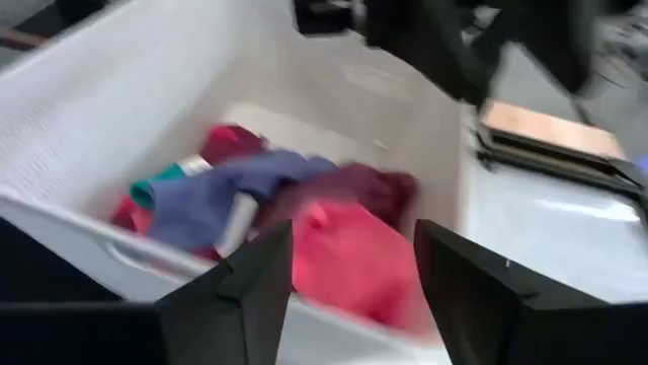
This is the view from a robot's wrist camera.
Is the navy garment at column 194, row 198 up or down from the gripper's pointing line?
Down

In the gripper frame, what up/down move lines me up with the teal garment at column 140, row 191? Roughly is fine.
Down: 6 cm

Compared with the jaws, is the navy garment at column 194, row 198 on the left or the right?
Left

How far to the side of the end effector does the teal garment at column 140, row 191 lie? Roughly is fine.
Left: 18 cm

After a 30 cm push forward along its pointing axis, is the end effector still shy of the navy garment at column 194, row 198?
No

